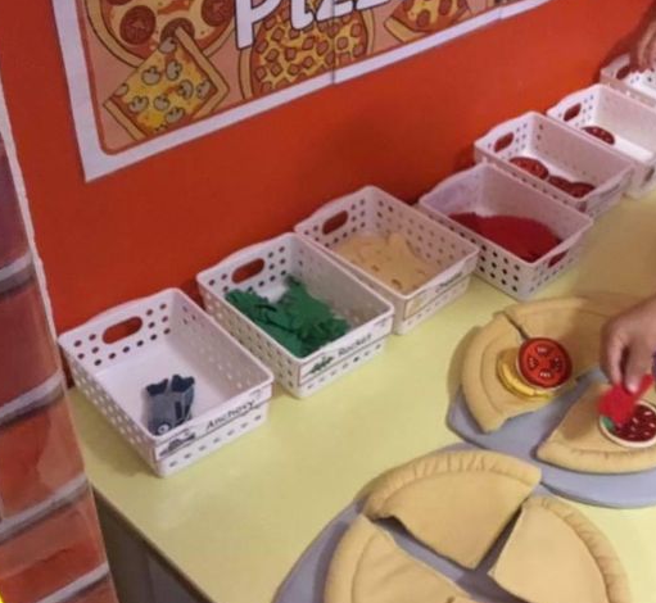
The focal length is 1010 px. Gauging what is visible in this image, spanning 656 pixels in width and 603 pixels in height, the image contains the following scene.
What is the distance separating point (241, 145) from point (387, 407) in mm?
255

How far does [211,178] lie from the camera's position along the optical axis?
86cm

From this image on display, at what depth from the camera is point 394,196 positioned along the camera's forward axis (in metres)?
1.04

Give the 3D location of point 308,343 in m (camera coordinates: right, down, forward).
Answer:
(-0.02, 0.04, 0.89)

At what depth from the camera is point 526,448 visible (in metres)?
0.79

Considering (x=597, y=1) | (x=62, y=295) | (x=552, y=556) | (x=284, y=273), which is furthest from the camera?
(x=597, y=1)

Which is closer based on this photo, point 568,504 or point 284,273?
point 568,504

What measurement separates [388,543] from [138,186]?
34cm

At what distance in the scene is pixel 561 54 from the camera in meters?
1.15

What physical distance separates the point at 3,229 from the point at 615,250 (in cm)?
74

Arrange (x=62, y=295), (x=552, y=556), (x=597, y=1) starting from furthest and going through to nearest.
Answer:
(x=597, y=1), (x=62, y=295), (x=552, y=556)

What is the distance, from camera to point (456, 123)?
108cm

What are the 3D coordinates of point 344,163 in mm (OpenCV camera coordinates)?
(16, -134, 976)

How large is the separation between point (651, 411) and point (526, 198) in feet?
1.01

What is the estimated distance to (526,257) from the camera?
3.23 feet

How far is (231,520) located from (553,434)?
0.85ft

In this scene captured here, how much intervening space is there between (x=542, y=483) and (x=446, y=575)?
114 mm

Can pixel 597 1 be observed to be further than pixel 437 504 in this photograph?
Yes

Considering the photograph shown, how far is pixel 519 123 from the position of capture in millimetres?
1133

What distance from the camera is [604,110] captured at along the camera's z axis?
3.97ft

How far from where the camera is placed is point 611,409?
789 millimetres

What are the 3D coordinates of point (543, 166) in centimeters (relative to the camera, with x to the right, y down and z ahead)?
(24, -15, 113)
